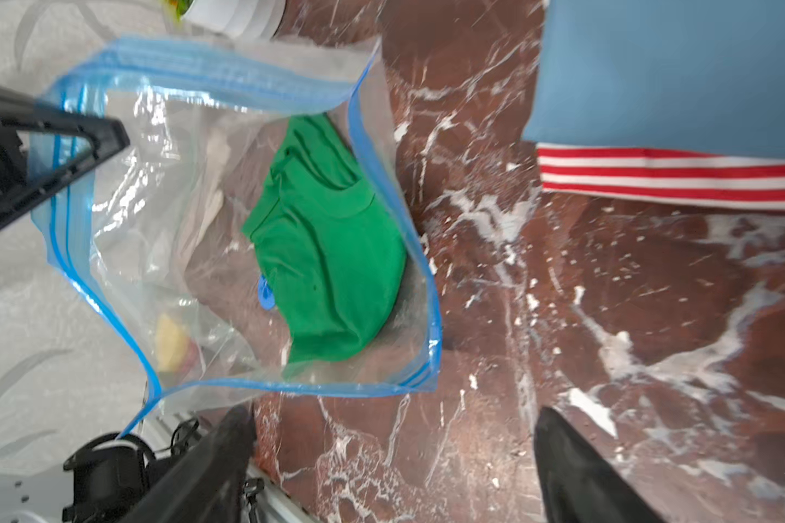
To bring the tool in line with the blue garment seen at [733, 36], nudge it right.
To bring the tool in line with the green garment seen at [321, 231], nudge it left.
Measured from the camera, the blue garment seen at [733, 36] is 16 cm away.
